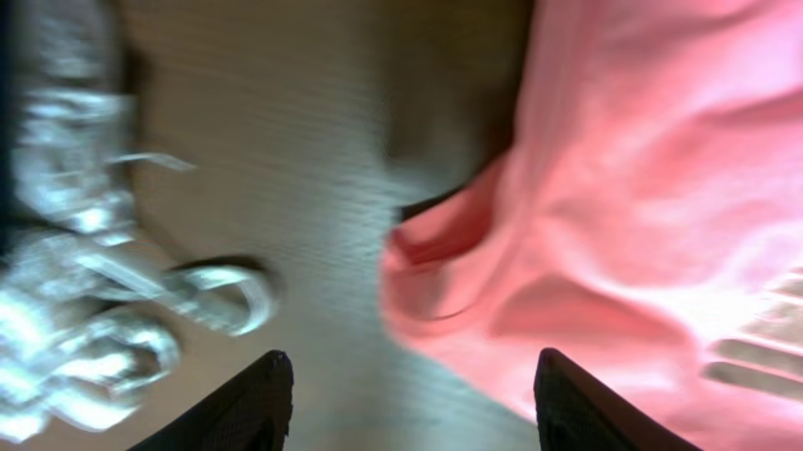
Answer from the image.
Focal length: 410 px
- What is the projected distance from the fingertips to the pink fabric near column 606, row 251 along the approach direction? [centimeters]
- 5.7 cm ahead.
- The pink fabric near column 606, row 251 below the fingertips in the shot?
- No.
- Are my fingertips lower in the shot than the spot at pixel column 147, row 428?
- No.
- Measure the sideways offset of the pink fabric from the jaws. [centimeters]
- Estimate: 7.3 cm right.
